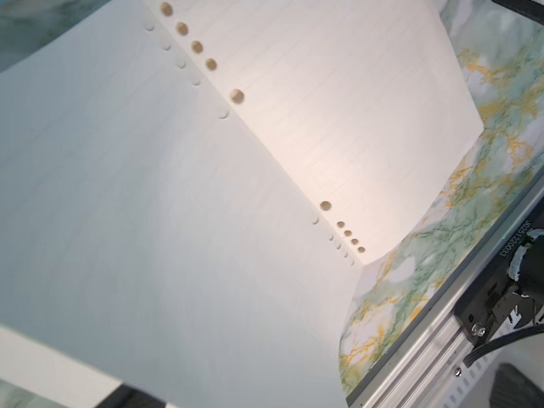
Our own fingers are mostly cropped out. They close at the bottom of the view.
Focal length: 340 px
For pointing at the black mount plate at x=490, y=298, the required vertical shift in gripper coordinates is down.
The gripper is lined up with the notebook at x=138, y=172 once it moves 3.6 inches left and 0.8 inches up.
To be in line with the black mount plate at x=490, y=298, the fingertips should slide 6.8 inches right.
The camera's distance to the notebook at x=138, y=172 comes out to 6.7 inches.
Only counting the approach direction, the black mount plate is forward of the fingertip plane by 7.8 inches.
